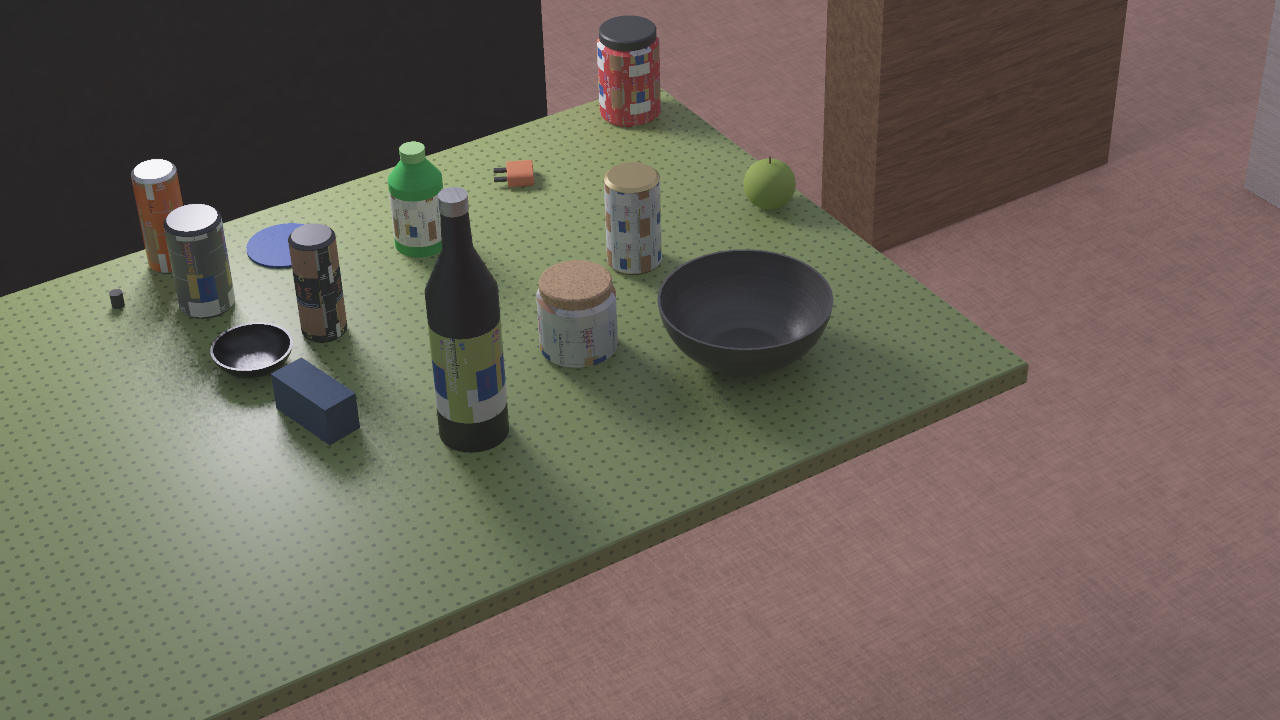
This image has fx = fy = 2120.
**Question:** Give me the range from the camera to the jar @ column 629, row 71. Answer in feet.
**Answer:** ~9.0ft

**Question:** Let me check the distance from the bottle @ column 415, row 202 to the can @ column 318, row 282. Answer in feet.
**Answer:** ~0.7ft

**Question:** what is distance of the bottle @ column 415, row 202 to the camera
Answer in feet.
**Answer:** ~8.3ft

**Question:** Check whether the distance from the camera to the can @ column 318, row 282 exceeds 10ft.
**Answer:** No

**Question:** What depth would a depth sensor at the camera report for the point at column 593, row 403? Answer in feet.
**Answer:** ~7.6ft

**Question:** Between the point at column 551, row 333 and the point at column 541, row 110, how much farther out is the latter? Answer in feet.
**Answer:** ~2.9ft

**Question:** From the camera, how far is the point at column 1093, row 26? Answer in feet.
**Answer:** ~13.3ft

